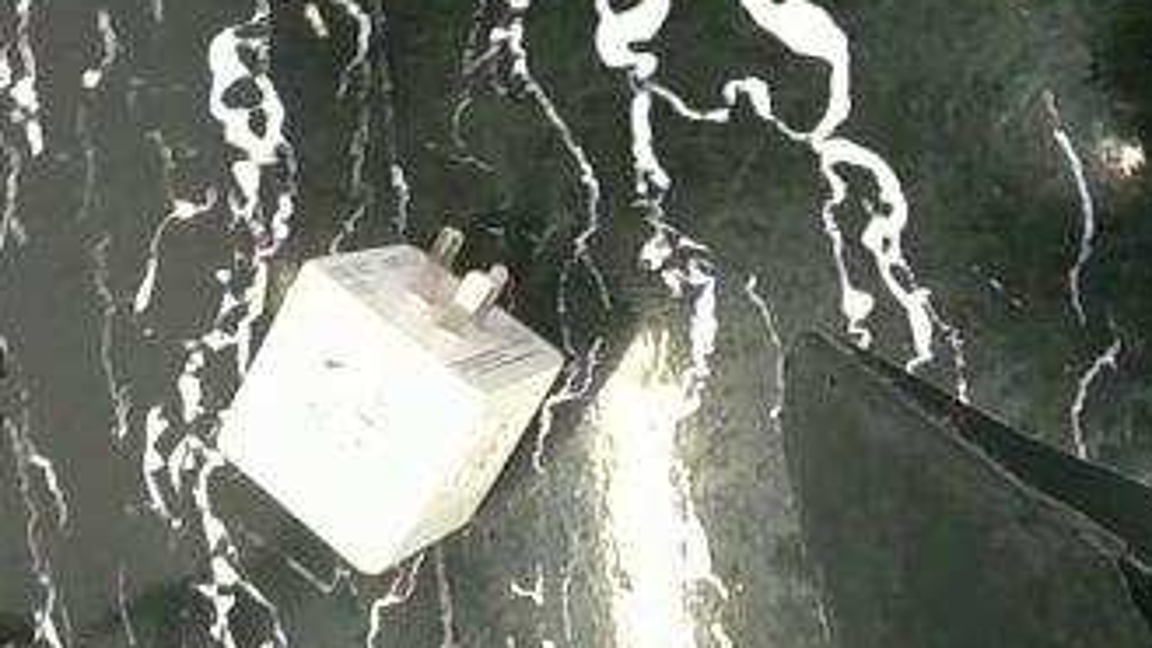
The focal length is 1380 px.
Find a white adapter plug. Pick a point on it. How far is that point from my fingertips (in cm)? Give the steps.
Where the fingertips would meet: at (386, 372), depth ~ 14.9 cm
White adapter plug: at (393, 390), depth ~ 34.1 cm
Ahead = object depth - fingertip depth = 34.1 - 14.9 = 19.2 cm
Right of the fingertips ~ 0.0 cm
Down from the fingertips ~ 2.9 cm
Distance = sqrt(ahead**2 + right**2 + down**2) = sqrt(19.2**2 + 0.0**2 + 2.9**2) = 19.4 cm
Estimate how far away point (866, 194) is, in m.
0.341
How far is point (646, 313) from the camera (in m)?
0.370
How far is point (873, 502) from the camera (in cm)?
12.1
